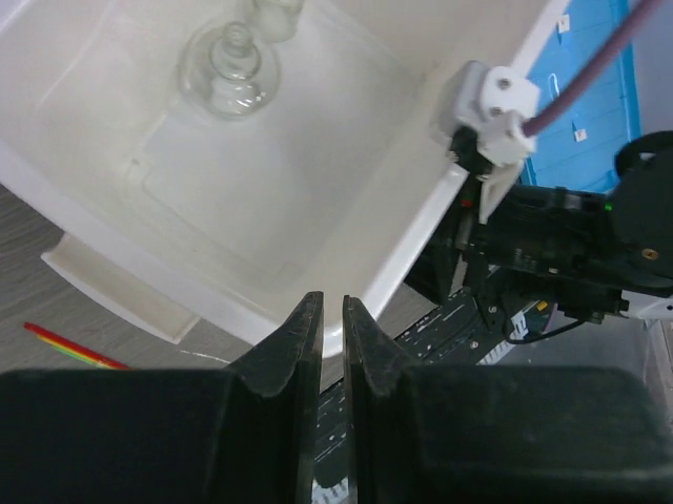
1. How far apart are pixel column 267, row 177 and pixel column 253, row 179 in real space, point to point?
0.5 in
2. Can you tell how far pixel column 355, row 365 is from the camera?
3.3 in
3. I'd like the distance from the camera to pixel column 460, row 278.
12.0 in
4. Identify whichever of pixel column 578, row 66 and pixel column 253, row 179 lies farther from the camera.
pixel column 578, row 66
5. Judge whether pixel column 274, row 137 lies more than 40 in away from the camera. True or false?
false
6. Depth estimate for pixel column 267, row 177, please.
16.2 in
